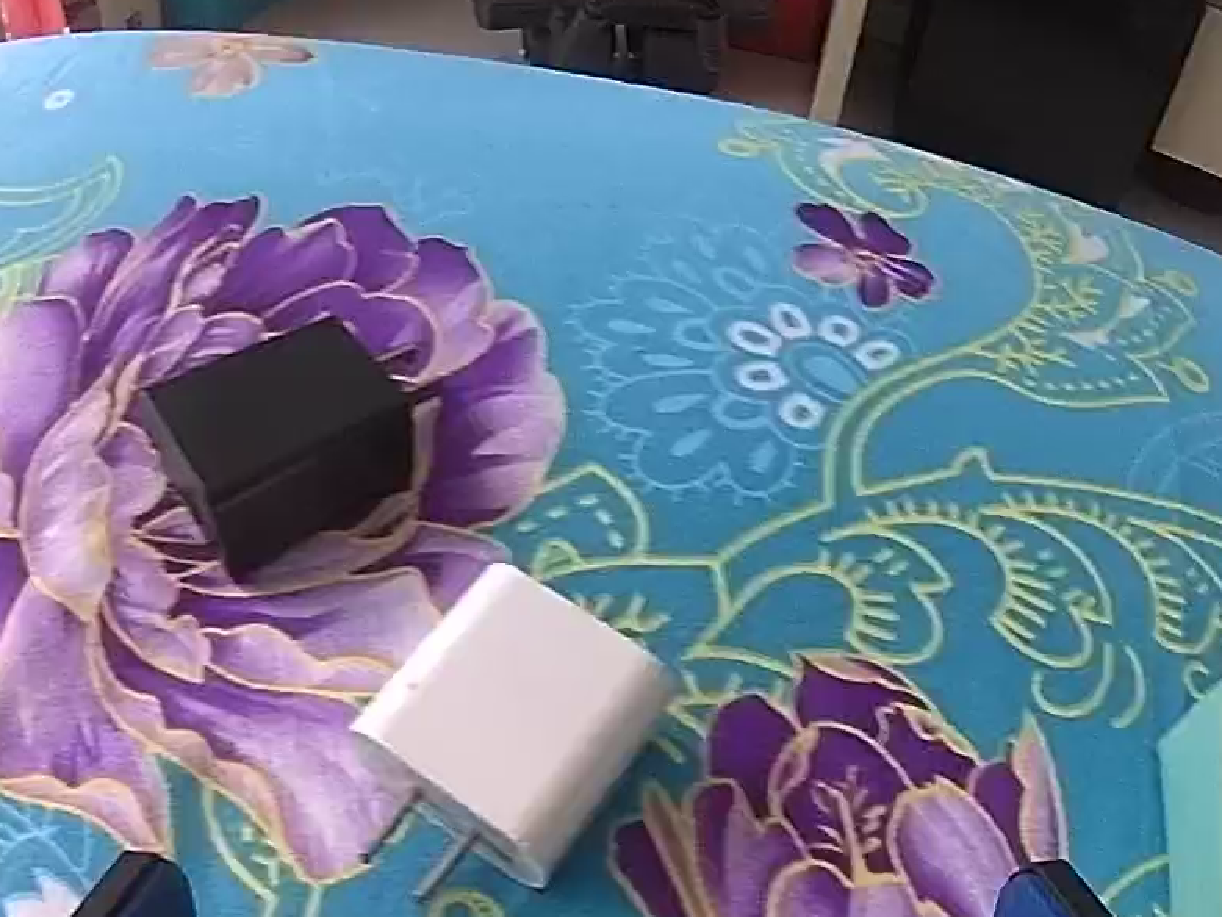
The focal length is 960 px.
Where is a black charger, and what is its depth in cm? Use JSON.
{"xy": [296, 448], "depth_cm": 18.9}
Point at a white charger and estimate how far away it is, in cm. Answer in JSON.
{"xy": [515, 745], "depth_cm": 15.5}
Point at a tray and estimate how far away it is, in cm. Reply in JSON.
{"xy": [1196, 808], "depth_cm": 16.0}
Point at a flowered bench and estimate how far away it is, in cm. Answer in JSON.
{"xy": [820, 448], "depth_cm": 22.2}
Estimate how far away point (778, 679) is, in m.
0.19
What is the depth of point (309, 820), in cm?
16.8
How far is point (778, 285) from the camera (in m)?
0.25
